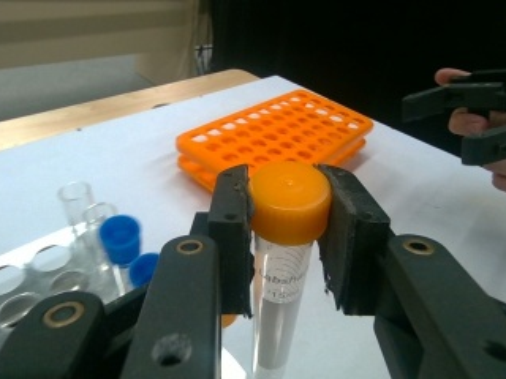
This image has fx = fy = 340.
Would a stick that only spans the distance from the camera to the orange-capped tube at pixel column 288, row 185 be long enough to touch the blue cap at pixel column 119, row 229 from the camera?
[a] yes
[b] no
[b] no

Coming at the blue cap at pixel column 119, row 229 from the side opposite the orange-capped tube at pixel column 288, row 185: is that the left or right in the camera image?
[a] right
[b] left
[b] left

